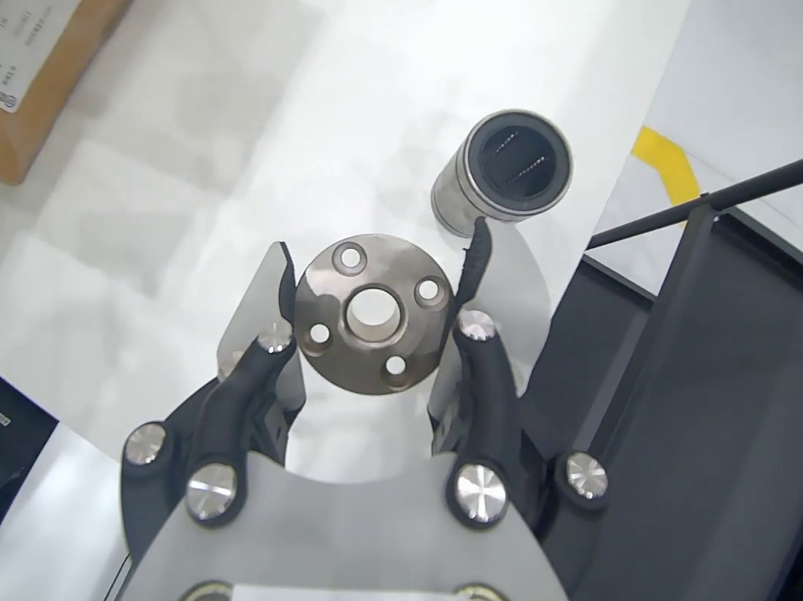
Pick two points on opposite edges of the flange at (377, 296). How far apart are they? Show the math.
Real span ≈ 5.1 cm
Opposite edges: (344, 389), (399, 239)
Span in pixels = √((399 − 344)² + (389 − 239)²) = 160 px
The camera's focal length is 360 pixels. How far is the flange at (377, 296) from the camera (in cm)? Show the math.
Depth = focal length × real span / span in pixels = 360 × 5.1 / 160 = 11.5 cm
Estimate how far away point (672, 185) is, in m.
0.891
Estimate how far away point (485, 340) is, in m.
0.082
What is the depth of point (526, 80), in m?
0.243
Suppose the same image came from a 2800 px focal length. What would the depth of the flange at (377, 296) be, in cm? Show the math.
Depth = focal length × real span / span in pixels = 2800 × 5.1 / 160 = 89.2 cm
